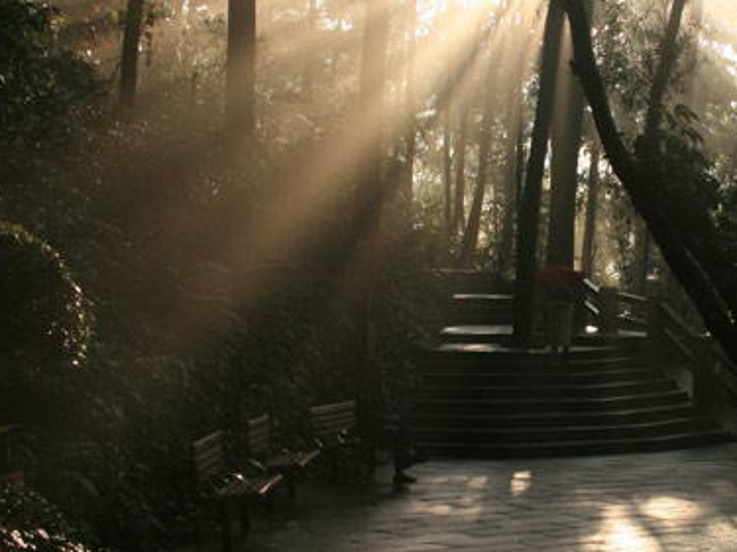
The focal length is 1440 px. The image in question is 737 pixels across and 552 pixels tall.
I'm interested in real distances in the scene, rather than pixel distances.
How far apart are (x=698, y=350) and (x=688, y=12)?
1399cm

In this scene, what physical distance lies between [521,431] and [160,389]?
833 cm

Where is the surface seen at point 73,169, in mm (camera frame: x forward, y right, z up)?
(15301, -3032, 1095)

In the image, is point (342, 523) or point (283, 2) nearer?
point (342, 523)

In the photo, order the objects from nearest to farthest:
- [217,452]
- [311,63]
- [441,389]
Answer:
[217,452] → [441,389] → [311,63]

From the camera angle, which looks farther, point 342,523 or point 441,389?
point 441,389

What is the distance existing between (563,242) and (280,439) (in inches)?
523

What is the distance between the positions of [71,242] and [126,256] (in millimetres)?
982

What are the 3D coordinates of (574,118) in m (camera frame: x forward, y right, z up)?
(28.83, 4.17, 3.18)

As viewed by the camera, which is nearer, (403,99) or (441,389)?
(441,389)

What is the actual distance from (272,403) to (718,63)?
127 ft

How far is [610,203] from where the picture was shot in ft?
171

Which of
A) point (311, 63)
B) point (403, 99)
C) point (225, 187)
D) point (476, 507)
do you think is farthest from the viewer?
point (403, 99)

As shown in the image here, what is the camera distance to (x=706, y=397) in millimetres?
23183

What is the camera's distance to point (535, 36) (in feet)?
128

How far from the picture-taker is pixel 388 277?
68.8 ft

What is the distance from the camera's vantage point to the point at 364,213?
19.9 meters

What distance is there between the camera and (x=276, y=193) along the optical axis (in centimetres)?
1826

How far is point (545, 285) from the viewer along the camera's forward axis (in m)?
23.7

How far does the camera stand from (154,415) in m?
12.6

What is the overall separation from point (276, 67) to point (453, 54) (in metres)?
15.4

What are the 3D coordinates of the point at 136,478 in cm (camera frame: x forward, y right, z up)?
(1162, -183, -161)

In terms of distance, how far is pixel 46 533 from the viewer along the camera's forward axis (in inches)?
280
